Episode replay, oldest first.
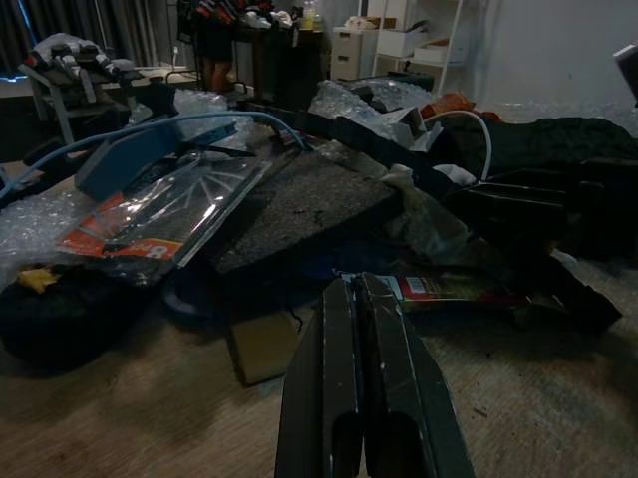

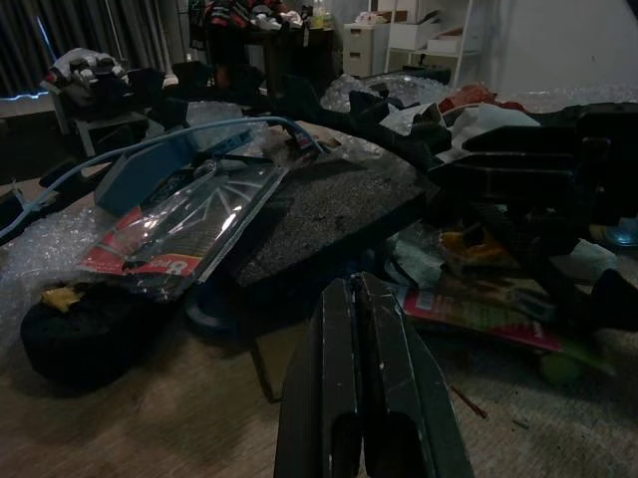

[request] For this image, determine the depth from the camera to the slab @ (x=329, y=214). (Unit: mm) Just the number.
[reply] 274
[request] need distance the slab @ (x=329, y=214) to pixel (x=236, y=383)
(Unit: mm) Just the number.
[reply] 119
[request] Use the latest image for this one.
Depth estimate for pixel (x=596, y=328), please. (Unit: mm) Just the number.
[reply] 251
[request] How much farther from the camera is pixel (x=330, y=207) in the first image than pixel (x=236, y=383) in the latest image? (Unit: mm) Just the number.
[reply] 52
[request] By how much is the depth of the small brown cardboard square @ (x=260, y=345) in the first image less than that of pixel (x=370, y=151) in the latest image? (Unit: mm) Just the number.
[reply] 126
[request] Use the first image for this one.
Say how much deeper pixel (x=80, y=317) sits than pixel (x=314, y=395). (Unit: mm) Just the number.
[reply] 151
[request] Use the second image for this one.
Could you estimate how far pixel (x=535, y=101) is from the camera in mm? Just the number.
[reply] 504
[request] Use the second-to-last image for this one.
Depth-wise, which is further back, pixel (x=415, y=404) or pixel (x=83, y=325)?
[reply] pixel (x=83, y=325)
